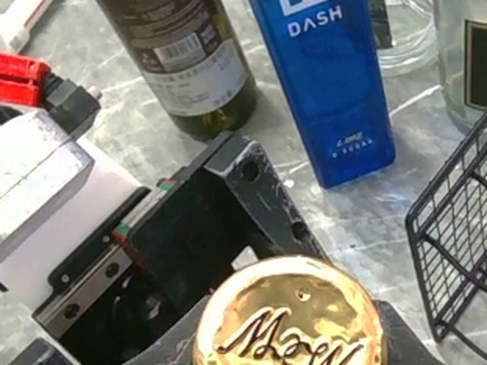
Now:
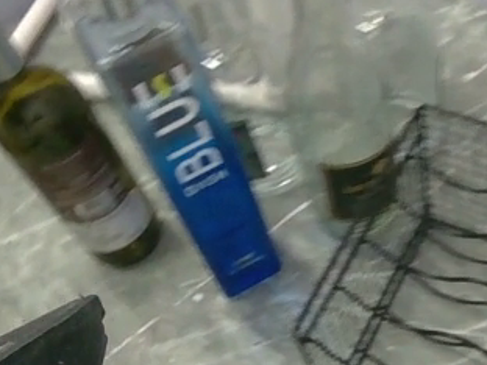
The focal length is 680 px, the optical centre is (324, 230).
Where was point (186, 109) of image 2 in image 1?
out of view
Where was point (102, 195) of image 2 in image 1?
[188, 40]
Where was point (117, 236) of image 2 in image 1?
[203, 97]
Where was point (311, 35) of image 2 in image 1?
out of view
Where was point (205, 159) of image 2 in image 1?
out of view
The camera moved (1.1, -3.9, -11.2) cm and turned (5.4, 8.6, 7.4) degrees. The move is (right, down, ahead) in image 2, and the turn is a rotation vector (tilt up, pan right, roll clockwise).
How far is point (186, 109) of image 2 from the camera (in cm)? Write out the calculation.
In image 1: out of view, so can't triangulate
Estimated depth ≈ 42.6 cm
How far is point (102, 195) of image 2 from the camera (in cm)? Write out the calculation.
In image 1: (188, 40)
Lens distortion: small
Corrected for the turn = (188, 40) rotated by (-5.4, -8.6, -7.4) degrees = (62, 127)
Parallax in y = 127 - 195 = -68 px
Pixels from centre = 127 - 230 = -103 px
Depth = (focal length * move down - pixels from centre * move ahead) / parallax = (680 * (-3.9) - (-103) * (-11.2)) / (-68) = (-2652 - 1153.6) / (-68) = -3805.6 / (-68) = 56.0 cm
